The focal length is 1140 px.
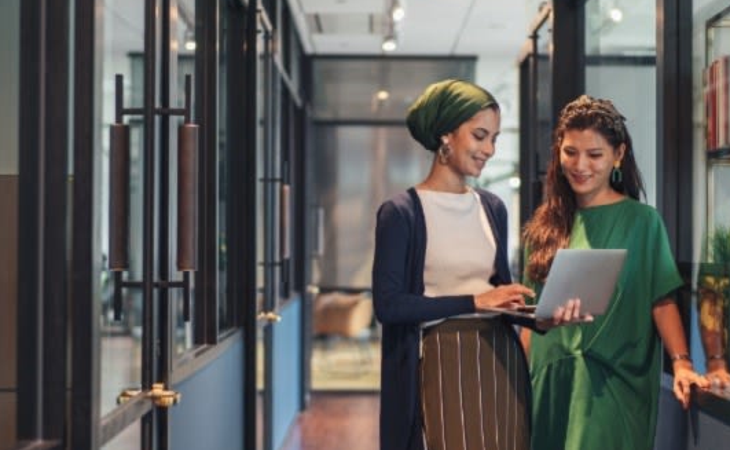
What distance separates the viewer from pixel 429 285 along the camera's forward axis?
2714mm

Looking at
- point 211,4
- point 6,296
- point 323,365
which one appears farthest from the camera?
point 323,365

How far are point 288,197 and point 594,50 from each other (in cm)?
267

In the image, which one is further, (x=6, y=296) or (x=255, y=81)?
(x=255, y=81)

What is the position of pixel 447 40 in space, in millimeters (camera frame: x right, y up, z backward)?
(683, 1525, -9400)

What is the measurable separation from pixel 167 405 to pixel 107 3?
3.43ft

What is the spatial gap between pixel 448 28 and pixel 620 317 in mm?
6266

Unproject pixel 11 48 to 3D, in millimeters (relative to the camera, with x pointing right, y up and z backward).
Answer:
(-567, 282, -1844)

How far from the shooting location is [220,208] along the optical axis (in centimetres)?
417

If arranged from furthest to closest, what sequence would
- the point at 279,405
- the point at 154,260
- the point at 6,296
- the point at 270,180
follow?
1. the point at 279,405
2. the point at 270,180
3. the point at 154,260
4. the point at 6,296

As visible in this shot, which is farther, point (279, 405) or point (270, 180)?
point (279, 405)

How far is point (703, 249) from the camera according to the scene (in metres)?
2.90

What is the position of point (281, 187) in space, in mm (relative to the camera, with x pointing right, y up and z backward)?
(-456, 202, -6216)

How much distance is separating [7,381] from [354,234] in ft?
27.9

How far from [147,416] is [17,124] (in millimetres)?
1110

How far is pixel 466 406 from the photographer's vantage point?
2.66 meters

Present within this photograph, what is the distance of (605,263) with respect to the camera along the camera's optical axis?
248cm

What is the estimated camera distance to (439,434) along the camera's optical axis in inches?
105

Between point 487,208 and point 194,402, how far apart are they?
117 cm

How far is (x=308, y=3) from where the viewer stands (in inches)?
307

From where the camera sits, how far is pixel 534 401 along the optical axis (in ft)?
9.53

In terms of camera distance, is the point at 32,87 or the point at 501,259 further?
the point at 501,259

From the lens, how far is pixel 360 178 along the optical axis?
1031 centimetres
